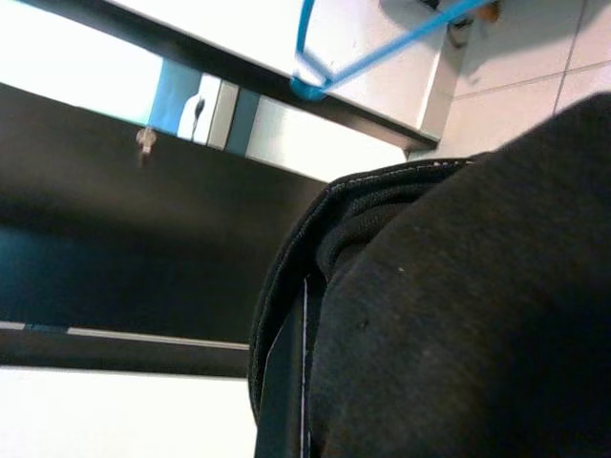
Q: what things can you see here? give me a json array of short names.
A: ["black fabric", "blue hanger", "black drawer or panel with a key in its lock", "white surfaces", "tiled floor"]
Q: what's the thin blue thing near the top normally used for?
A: it looks like a hanger, which is normally used for hanging up clothes.
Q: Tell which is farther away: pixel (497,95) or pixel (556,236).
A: pixel (497,95)
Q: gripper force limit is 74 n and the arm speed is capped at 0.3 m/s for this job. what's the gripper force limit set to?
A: 74 n
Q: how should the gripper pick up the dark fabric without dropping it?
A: pinch a thick fold of the cloth firmly and lift it slowly so it doesn't slip out.
